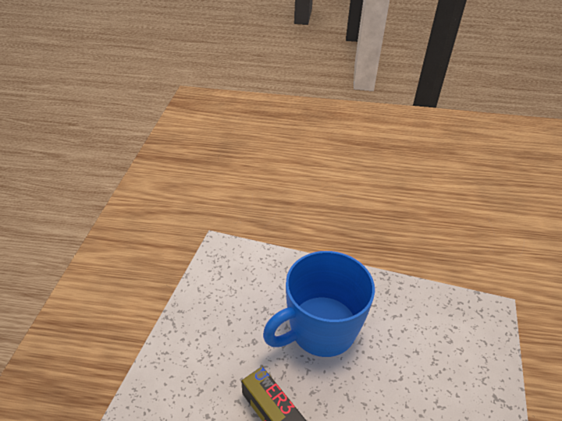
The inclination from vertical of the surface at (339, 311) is 90°.
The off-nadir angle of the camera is 47°.
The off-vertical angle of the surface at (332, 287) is 8°.
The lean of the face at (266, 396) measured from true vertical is 90°.
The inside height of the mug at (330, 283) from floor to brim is 6 cm.
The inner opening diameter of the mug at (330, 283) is 7 cm.
